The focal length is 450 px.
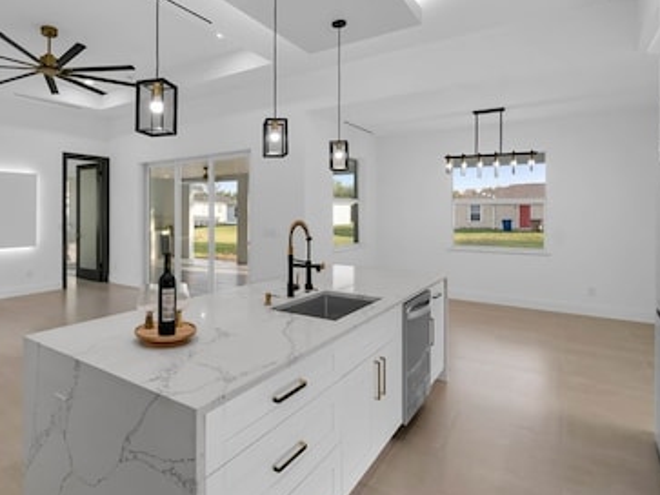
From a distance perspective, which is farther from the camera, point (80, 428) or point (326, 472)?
point (326, 472)

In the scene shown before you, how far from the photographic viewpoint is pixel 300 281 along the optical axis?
3674mm

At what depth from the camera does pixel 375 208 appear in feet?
25.5

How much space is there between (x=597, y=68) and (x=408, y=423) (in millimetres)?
3327

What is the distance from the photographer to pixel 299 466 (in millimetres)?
1713

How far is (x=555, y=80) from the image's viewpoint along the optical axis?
15.0 feet

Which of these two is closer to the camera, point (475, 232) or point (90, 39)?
point (90, 39)

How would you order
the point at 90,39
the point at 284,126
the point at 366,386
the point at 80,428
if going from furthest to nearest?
the point at 90,39 > the point at 284,126 > the point at 366,386 > the point at 80,428

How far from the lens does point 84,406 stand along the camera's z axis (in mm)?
1405

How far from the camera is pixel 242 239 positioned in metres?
6.89

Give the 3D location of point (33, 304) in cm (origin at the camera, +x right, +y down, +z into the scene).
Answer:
(-416, 82, 561)

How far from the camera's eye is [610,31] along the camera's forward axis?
385 centimetres

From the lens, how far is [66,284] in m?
6.88

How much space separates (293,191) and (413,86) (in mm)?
1901

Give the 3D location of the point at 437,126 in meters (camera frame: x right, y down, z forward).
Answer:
(1.49, -1.83, 7.01)

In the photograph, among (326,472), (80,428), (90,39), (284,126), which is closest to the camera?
(80,428)

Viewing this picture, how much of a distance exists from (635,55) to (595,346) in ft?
9.08

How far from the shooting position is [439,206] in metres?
7.42

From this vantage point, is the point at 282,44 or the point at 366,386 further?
the point at 282,44

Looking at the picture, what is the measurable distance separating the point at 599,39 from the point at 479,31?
870mm

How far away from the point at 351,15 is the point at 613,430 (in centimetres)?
324

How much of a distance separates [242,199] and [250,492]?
5.60 m

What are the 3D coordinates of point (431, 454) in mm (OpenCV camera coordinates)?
(518, 1146, 2838)
